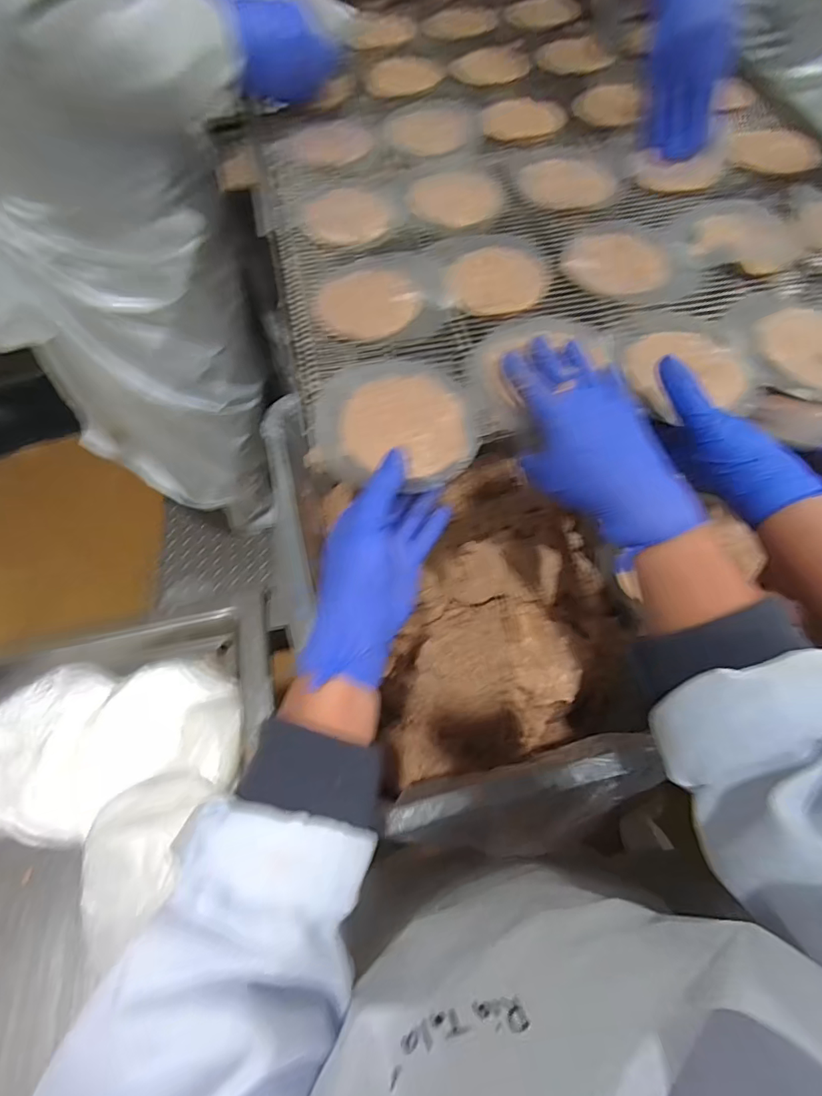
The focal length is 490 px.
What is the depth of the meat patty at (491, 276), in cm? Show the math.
Edge pixels: (444, 281), (550, 281)
Actual size ≈ 9.6 cm
Size in the image = 550 - 444 = 106 px
Depth = focal length * actual size / size in the image = 490 * 9.6 / 106 = 44.4 cm
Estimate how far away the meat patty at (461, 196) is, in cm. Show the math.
Edge pixels: (405, 200), (505, 200)
Actual size ≈ 10.2 cm
Size in the image = 505 - 405 = 100 px
Depth = focal length * actual size / size in the image = 490 * 10.2 / 100 = 50.0 cm
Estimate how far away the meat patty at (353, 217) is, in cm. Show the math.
Edge pixels: (300, 217), (394, 217)
Actual size ≈ 9.5 cm
Size in the image = 394 - 300 = 94 px
Depth = focal length * actual size / size in the image = 490 * 9.5 / 94 = 49.5 cm
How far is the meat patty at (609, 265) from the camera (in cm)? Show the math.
Edge pixels: (560, 264), (670, 264)
Actual size ≈ 10.2 cm
Size in the image = 670 - 560 = 110 px
Depth = focal length * actual size / size in the image = 490 * 10.2 / 110 = 45.4 cm
